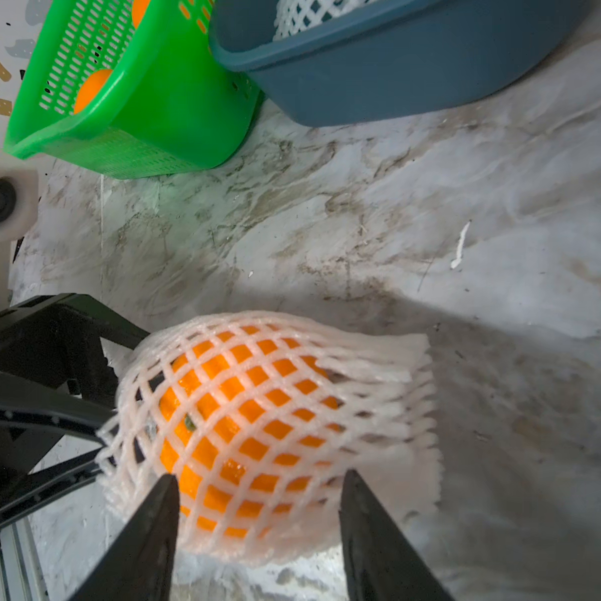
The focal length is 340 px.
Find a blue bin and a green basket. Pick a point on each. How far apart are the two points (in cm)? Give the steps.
Blue bin: at (404, 57), depth ≈ 13.0 cm
Green basket: at (167, 117), depth ≈ 19.7 cm
Offset across the image ≈ 11.0 cm
Depth offset = 19.7 − 13.0 = 6.7 cm
Total distance = √(offset across the image² + depth offset²) = √(11.0² + 6.7²) = 12.9 cm
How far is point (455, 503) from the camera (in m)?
0.115
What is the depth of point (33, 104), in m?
0.319
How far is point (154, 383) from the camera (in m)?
0.126
